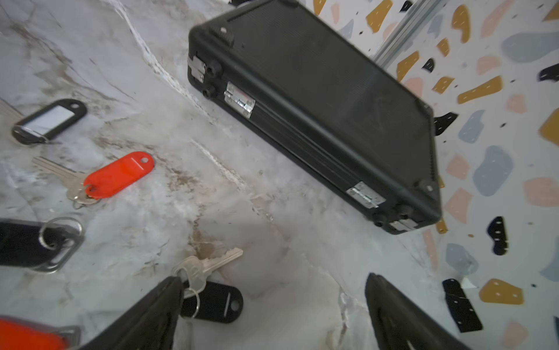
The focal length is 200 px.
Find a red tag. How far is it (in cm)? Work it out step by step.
Position in the image: (105, 181)
Opposite edges: (112, 162), (125, 187)
Apparent span = sqrt((125 - 112)^2 + (187 - 162)^2) = 28 px
Real span ≈ 2.2 cm
Distance = focal length * real span / apparent span = 200 * 2.2 / 28 = 15.7 cm
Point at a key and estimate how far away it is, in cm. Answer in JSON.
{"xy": [198, 269], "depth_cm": 14.7}
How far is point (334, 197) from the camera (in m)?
0.23
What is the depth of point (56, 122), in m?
0.16
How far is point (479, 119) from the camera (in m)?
0.28
